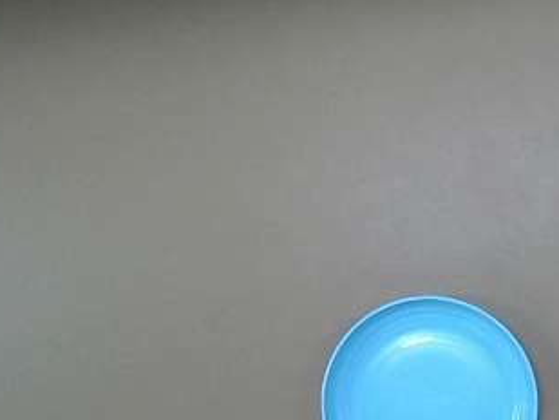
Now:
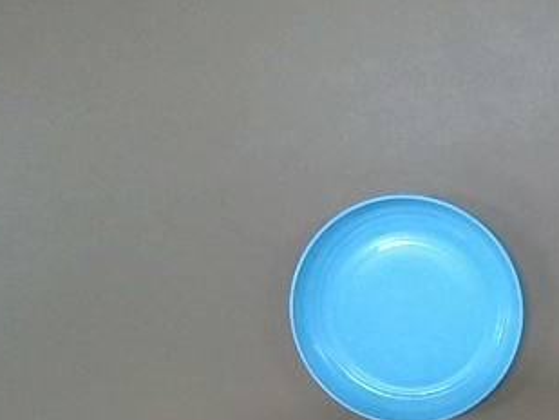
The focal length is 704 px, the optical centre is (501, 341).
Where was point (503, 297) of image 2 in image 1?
[519, 389]
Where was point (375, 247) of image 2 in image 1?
[400, 343]
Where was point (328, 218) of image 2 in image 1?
[358, 317]
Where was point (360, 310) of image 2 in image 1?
[386, 402]
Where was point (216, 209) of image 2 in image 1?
[256, 310]
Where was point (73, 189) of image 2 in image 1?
[129, 294]
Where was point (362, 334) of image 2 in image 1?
out of view
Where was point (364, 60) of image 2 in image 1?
[393, 178]
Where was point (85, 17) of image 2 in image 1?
[151, 146]
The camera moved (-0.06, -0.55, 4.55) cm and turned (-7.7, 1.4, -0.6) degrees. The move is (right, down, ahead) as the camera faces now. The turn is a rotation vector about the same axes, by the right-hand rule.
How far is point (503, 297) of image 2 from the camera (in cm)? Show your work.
Match in image 1: (519, 389)
Lens distortion: small
With the camera's turn undone = (519, 389) rotated by (7.7, -1.4, 0.6) degrees = (502, 294)
Shift in y = 294 - 297 = -3 px, too small to triangulate
Depth by eye ~ 60.4 cm
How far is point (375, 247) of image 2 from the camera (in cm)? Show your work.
Match in image 1: (400, 343)
Lens distortion: small
With the camera's turn undone = (400, 343) rotated by (7.7, -1.4, 0.6) degrees = (382, 247)
Shift in x = 382 - 375 = 7 px, too small to triangulate
Depth by eye ~ 60.2 cm
